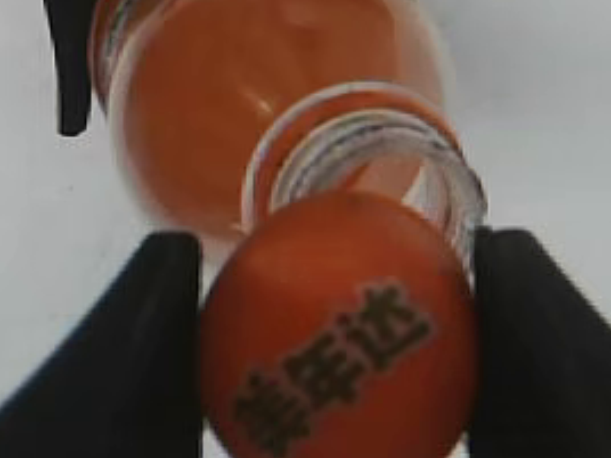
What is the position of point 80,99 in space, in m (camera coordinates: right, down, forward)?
(-0.052, -0.030, 0.257)

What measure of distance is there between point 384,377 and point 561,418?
29 mm

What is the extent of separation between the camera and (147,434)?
3.61 inches

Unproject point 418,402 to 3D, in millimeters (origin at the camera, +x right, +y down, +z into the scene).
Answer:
(11, 17, 111)

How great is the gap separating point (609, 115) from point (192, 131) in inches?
10.74

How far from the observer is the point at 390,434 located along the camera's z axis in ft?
0.366

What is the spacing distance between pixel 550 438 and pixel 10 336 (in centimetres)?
31.2

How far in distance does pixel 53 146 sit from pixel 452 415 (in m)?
0.269

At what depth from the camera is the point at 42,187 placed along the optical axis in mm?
363

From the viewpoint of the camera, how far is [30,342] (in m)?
0.378

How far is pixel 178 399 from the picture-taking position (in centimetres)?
10.4

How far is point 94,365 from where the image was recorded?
0.093 metres

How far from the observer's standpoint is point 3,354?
0.377 m

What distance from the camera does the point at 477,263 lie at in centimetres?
11.0

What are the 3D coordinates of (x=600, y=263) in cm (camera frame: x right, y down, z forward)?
(11.4, 1.3, 43.3)

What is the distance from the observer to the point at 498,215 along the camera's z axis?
0.414m
